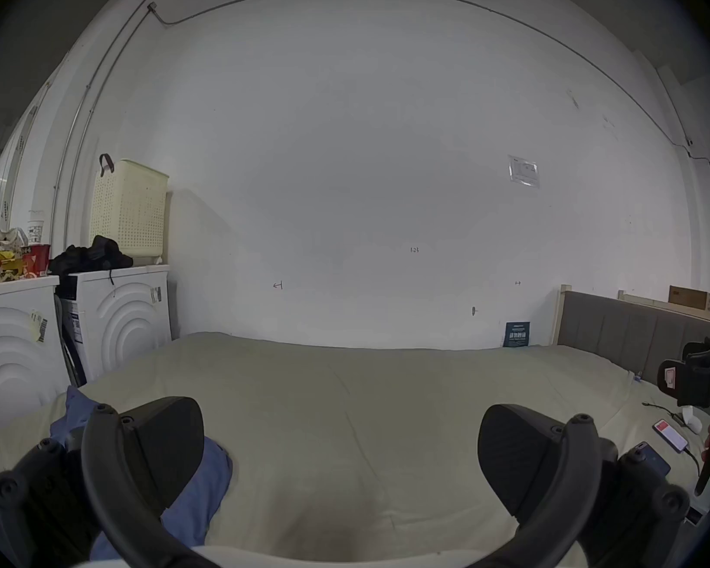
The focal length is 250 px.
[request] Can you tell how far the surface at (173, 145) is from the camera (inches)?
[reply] Approx. 42.8 inches.
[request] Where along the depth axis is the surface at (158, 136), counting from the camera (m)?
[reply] Approx. 1.077 meters.
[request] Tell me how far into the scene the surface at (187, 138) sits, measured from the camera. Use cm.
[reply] Approx. 108.5 centimeters.
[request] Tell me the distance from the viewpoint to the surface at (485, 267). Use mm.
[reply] Approx. 1149 millimeters.
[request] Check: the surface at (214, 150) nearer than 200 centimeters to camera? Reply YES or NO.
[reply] YES.
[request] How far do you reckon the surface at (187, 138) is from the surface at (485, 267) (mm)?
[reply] Approx. 1857 millimeters.
